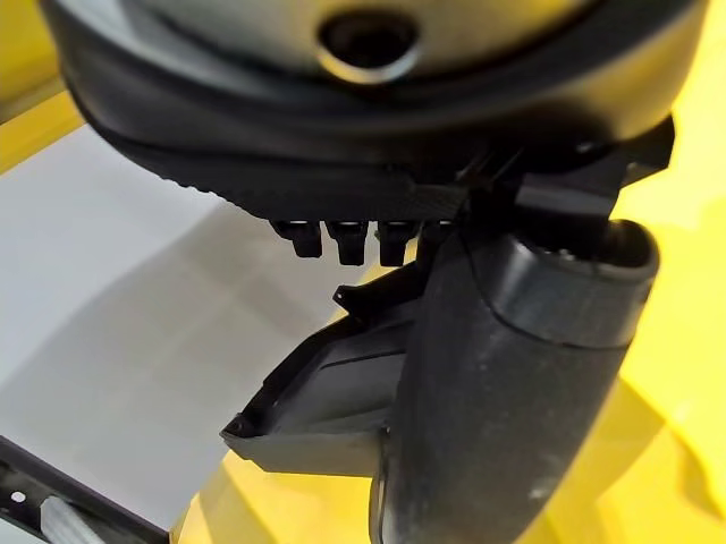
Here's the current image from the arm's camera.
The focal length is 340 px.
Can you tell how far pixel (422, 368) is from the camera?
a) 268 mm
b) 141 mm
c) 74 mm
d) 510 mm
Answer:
c)
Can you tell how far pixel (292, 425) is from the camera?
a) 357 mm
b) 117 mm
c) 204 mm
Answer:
b)
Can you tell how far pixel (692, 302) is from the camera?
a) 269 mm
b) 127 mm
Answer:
b)
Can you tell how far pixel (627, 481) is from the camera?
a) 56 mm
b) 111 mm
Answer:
b)
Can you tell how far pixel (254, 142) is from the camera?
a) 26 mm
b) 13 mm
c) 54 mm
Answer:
c)
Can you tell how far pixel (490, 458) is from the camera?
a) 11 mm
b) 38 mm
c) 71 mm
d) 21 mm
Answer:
c)
